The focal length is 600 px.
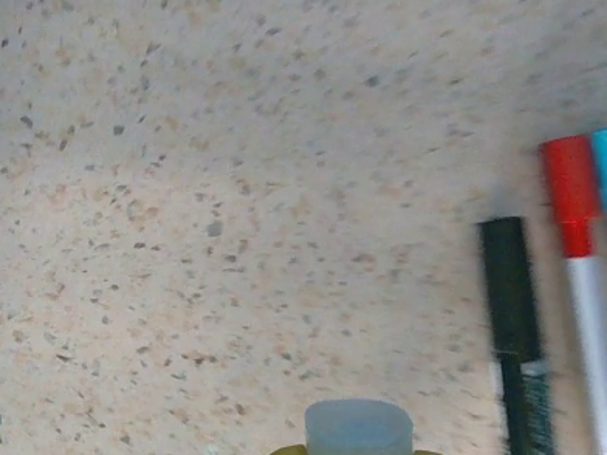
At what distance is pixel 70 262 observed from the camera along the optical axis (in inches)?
7.08

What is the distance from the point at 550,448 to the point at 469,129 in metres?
0.10

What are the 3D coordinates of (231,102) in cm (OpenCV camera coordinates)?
(-2.0, -3.6, 17.8)

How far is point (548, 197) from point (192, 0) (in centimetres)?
11.8

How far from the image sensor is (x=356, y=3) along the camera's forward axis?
178mm

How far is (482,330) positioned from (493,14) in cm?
9.4

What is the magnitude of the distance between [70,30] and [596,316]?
172 millimetres

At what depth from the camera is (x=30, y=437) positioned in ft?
0.59

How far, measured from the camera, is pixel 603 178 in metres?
0.17

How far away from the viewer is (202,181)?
0.587 feet

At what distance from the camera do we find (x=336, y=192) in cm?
17.8

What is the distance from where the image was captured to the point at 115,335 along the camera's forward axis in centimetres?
18.0

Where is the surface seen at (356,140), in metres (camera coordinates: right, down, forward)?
(0.016, -0.025, 0.178)

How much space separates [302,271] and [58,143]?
0.258ft

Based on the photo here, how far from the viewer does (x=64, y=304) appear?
7.08 inches

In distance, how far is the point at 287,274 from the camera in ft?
0.59

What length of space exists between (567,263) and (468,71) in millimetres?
64

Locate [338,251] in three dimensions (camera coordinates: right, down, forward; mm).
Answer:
(10, 7, 179)
